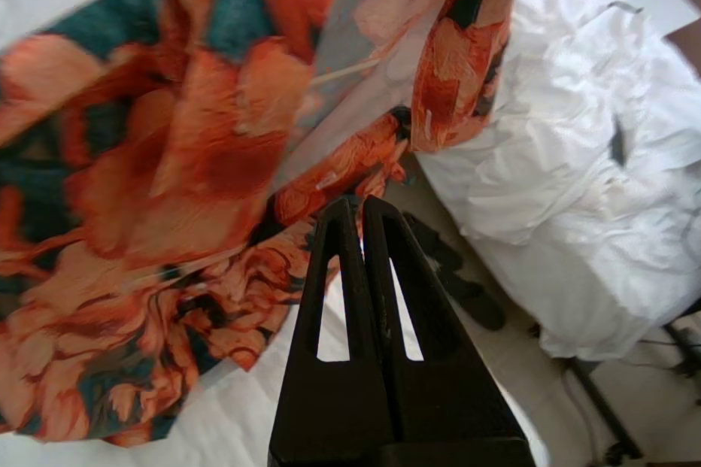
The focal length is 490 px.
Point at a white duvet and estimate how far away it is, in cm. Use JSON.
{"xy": [606, 238], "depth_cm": 111.7}
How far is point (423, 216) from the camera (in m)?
1.693
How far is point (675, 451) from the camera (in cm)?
155.0
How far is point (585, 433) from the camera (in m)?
1.559
